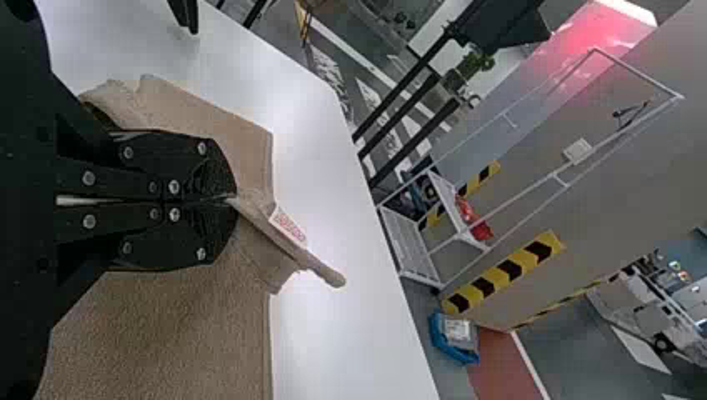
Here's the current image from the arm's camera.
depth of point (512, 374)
Approx. 7.8 ft
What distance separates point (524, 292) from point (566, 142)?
Approx. 3.1 ft
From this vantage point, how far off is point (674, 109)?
Approx. 5.6 ft
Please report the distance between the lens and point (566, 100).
Approx. 7.1 ft
